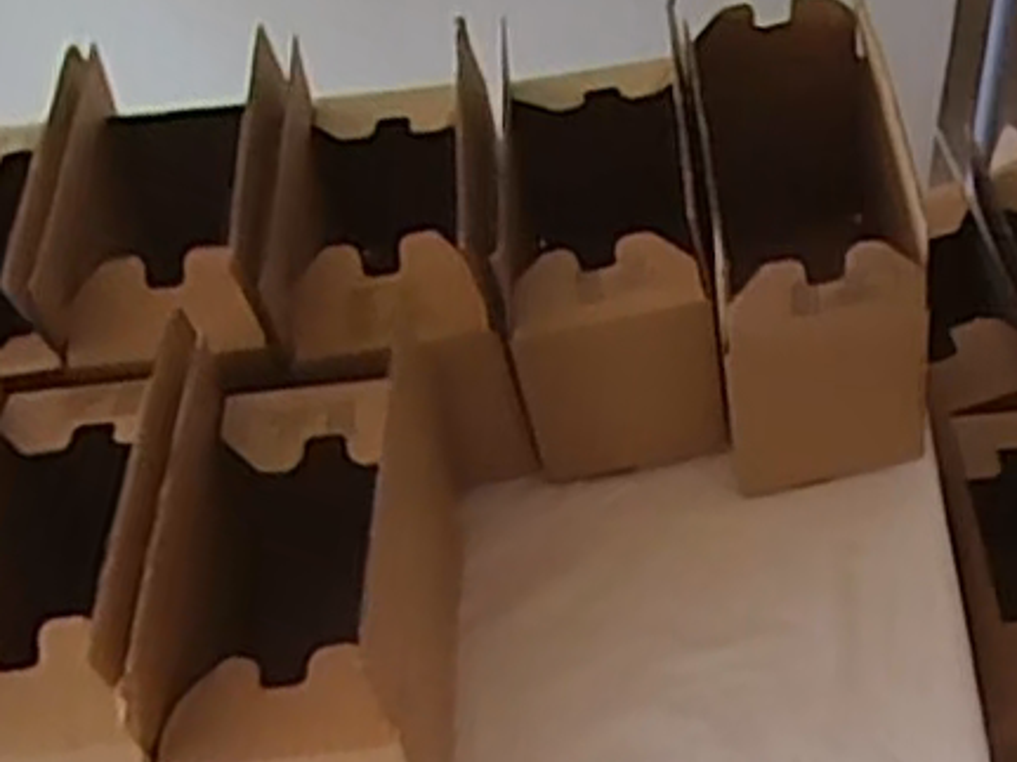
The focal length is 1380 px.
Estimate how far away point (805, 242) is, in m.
0.700
